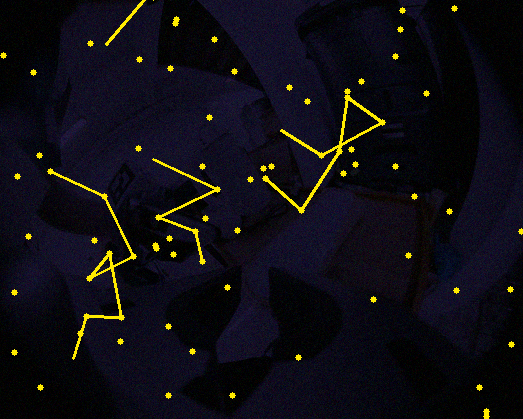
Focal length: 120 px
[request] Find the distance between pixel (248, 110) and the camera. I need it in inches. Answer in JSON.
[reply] {"answer_in": 58.2}
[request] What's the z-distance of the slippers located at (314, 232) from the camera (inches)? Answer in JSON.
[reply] {"answer_in": 7.6}
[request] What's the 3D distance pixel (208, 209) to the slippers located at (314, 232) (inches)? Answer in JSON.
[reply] {"answer_in": 18.2}
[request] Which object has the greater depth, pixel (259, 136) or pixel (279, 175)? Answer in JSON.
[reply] {"answer": "pixel (259, 136)"}
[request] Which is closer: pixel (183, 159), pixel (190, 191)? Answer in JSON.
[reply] {"answer": "pixel (190, 191)"}
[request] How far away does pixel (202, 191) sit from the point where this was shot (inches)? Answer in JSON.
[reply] {"answer_in": 12.5}
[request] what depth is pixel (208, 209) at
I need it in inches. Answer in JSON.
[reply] {"answer_in": 20.8}
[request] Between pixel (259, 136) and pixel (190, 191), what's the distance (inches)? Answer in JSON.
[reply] {"answer_in": 43.0}
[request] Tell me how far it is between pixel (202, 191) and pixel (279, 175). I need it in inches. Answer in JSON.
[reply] {"answer_in": 23.0}
